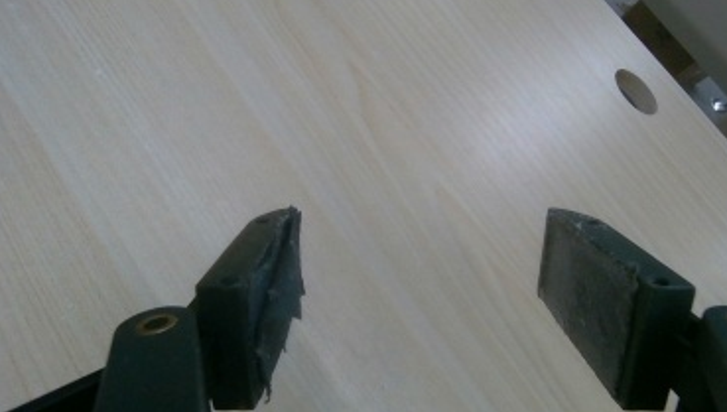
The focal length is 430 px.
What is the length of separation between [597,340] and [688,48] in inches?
73.70

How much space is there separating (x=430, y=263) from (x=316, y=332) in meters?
0.068

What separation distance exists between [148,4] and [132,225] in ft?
0.381

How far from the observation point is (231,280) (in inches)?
2.83

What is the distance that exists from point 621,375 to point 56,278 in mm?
168

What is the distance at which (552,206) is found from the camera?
267mm

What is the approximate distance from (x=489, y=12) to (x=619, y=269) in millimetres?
316

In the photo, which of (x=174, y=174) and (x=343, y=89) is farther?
(x=343, y=89)

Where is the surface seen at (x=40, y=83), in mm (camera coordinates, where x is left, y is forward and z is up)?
(128, 175, 49)

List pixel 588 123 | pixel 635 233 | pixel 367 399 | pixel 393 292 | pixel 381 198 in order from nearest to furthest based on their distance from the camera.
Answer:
pixel 367 399 → pixel 393 292 → pixel 381 198 → pixel 635 233 → pixel 588 123

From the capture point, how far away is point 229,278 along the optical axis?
0.237ft

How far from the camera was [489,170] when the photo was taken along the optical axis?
258 millimetres

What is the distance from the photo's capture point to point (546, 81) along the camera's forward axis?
0.327 metres

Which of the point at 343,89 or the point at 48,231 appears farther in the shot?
the point at 343,89

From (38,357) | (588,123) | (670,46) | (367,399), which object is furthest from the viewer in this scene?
(670,46)

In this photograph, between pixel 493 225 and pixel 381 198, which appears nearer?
pixel 381 198

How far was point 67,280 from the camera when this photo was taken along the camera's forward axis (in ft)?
0.491

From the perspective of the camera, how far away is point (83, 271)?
15.2cm

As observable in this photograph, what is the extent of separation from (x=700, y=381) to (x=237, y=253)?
80 millimetres

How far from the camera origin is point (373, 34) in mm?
269

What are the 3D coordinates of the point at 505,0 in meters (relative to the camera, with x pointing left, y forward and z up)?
(-0.120, 0.357, 0.173)

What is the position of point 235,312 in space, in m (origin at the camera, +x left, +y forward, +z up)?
(0.021, 0.070, -0.017)

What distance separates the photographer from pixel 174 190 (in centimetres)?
17.7
